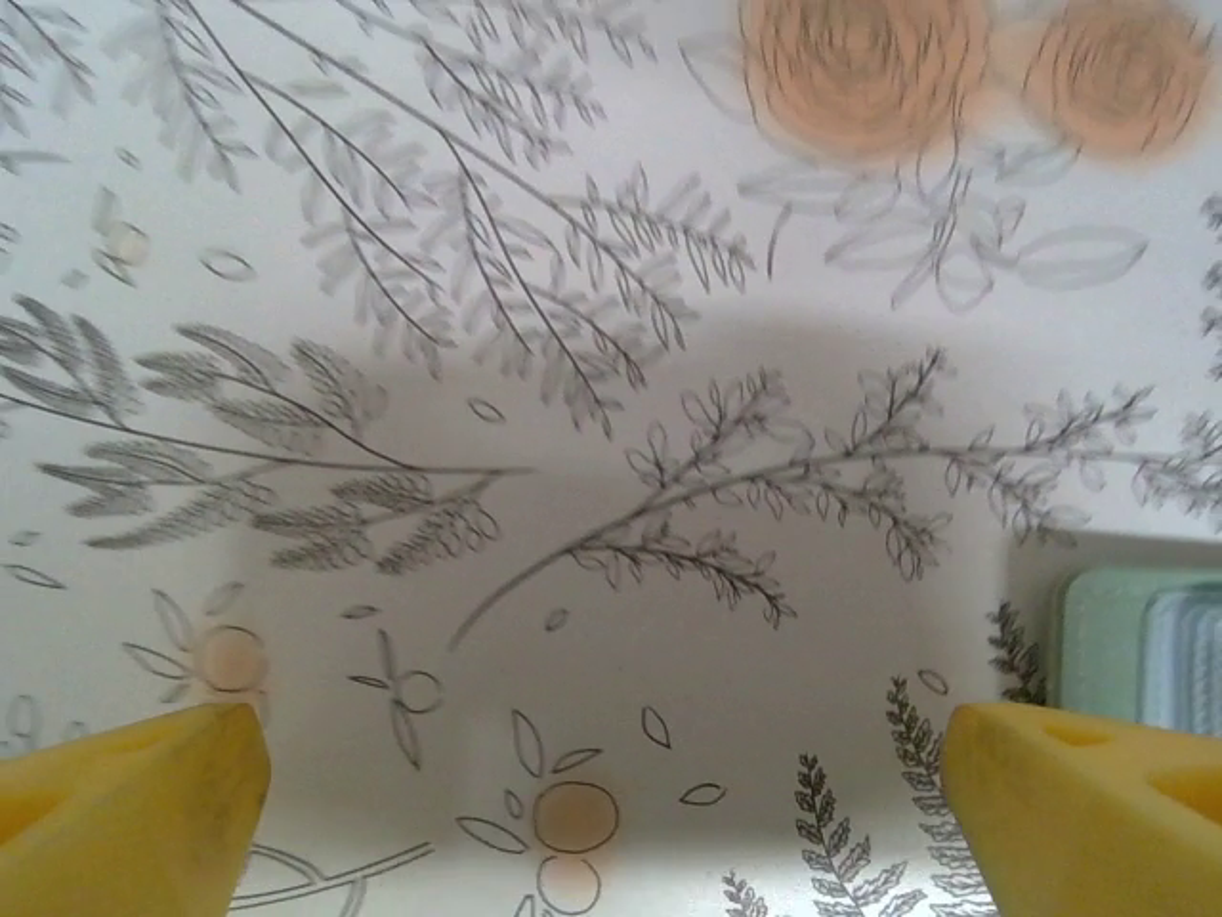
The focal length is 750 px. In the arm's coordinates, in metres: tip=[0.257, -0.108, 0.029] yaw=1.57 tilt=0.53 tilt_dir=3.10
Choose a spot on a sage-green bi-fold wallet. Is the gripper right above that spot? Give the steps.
Sage-green bi-fold wallet: at (1135, 658)
Spot straight below the gripper: (628, 696)
Gap right in the picture ≈ 0.078 m
Gap up in the picture ≈ 0.004 m
Picture right, in the arm's axes = (cos(yaw), sin(yaw)) = (cos(1.57), sin(1.57)) = (0.001, 1.000)
Picture up, in the arm's axes = (-sin(yaw), cos(yaw)) = (-1.000, 0.001)
Move = gap right · picture right + gap up · picture up = 0.078 · (0.001, 1.000) + 0.004 · (-1.000, 0.001) = (-0.004, 0.078) m
Target = tip + move = (0.257, -0.108) + (-0.004, 0.078) = (0.253, -0.030) m
Length of the move = √((-0.004)² + 0.078²) = 0.078 m
Lined up (within 0.02 m)? 0.078 ≥ 0.02, so no
